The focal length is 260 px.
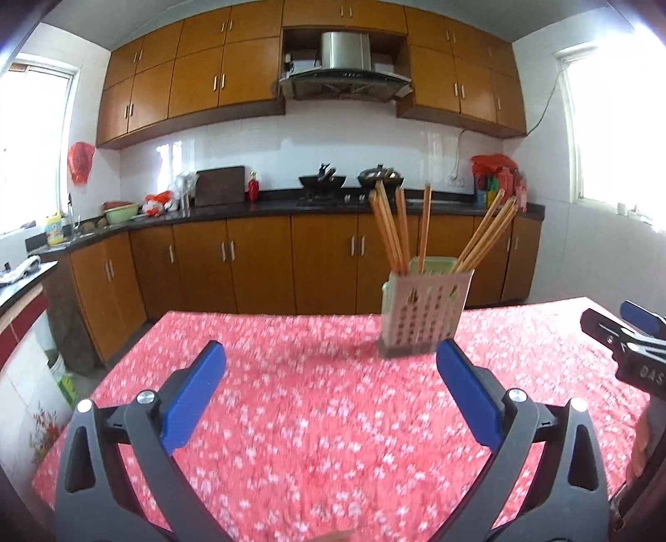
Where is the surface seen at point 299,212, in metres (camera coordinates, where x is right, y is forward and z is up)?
(-0.181, 1.380, 0.330)

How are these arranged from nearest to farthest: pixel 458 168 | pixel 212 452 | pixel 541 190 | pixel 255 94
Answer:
pixel 212 452, pixel 255 94, pixel 541 190, pixel 458 168

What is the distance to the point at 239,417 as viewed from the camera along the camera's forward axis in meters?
0.261

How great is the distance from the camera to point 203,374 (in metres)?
0.086

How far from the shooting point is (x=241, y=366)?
0.355 m

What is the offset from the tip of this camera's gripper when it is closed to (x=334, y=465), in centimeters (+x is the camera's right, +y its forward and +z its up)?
(0.3, 7.6, -16.2)

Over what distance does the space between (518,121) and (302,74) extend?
69.06 inches

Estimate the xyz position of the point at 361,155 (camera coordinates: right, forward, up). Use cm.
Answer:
(22.6, 182.4, 90.1)

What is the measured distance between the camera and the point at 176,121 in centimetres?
135.6

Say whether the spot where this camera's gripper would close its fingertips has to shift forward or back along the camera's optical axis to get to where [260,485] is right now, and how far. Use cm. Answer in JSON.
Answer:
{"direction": "forward", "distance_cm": 4.7}

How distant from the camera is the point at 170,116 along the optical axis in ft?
4.150

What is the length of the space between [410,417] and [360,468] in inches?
3.67

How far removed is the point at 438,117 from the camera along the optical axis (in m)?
1.588

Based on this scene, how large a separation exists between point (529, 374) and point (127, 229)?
6.598ft

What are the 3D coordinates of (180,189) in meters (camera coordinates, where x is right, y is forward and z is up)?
(-1.182, 1.672, 0.649)

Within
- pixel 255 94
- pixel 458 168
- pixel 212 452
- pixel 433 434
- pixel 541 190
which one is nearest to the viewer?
pixel 212 452

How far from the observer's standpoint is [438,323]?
0.368 meters

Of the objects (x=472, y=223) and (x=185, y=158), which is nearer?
(x=472, y=223)

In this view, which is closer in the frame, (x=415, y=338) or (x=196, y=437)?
(x=196, y=437)

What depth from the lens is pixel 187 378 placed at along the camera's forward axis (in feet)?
0.251

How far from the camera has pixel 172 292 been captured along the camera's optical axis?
4.822 feet

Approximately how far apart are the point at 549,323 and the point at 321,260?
3.983 feet

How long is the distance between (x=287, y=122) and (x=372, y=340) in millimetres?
1842

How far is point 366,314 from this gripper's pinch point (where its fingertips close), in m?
1.534

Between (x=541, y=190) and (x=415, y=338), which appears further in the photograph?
(x=541, y=190)

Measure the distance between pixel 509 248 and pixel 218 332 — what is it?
1900mm

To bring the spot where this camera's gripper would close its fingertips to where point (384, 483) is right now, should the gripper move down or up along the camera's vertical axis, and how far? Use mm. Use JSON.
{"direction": "down", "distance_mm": 170}
